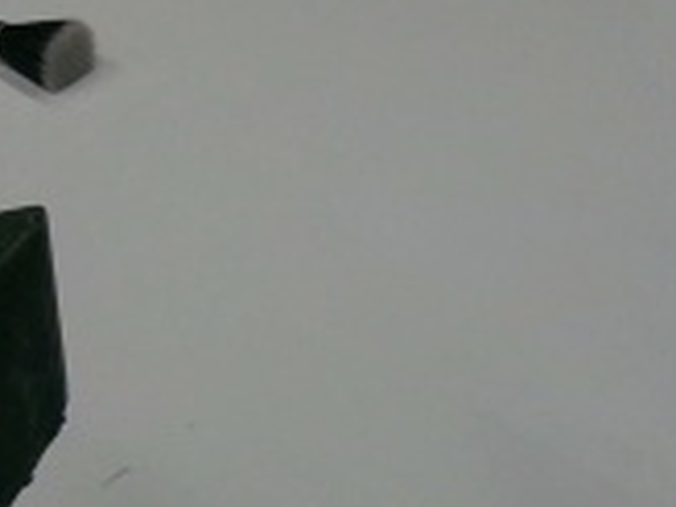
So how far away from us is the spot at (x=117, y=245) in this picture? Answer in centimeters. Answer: The spot at (x=117, y=245) sits about 25.2 centimeters away.
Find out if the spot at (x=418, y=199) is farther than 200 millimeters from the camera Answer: yes
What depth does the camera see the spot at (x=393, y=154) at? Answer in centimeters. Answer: 29.0 centimeters from the camera.
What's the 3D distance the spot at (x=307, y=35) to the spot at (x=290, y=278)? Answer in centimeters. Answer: 14.6 centimeters
